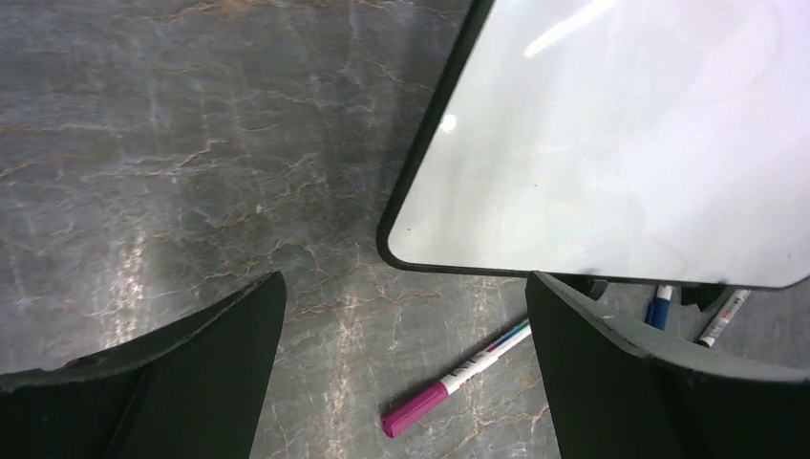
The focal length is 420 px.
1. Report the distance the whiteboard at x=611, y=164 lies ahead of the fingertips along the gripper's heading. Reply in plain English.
Still 74mm.
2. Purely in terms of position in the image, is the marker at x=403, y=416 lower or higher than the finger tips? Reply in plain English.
The marker at x=403, y=416 is lower in the image.
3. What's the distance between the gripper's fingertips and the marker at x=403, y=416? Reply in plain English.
Something like 118mm.
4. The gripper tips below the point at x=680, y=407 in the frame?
No.
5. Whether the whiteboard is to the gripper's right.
yes
